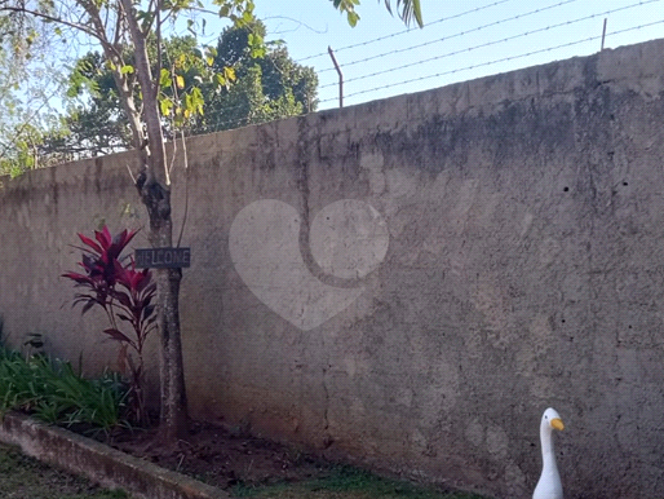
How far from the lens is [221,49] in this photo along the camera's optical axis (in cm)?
730

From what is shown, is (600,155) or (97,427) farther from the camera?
(97,427)

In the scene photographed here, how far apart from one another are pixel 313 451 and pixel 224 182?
1.92m

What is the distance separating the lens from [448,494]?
5.08 metres

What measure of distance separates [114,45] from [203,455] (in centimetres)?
280

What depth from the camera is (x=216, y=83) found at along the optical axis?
7108mm

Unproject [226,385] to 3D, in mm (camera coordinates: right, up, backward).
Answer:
(-718, -929, -6761)

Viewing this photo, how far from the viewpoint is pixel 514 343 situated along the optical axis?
4761 millimetres

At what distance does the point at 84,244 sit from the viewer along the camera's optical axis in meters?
7.86

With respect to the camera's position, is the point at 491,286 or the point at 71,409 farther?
the point at 71,409

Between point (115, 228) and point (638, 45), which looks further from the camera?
point (115, 228)

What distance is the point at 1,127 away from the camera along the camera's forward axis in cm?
946

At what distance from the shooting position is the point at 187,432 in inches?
251

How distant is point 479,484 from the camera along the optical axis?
497 centimetres

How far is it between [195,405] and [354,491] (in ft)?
6.99

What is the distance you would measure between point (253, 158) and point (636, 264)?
2.93 meters

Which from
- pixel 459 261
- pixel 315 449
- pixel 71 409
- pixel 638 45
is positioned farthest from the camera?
pixel 71 409

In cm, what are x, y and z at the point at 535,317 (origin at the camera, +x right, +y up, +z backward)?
(95, -32, -466)

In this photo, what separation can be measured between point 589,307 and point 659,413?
0.54 m

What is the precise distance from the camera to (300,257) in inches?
239

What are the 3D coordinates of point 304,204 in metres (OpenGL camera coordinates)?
(-0.17, 0.27, -6.05)

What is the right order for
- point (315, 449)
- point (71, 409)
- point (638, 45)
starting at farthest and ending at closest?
point (71, 409), point (315, 449), point (638, 45)

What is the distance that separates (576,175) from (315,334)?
2112mm
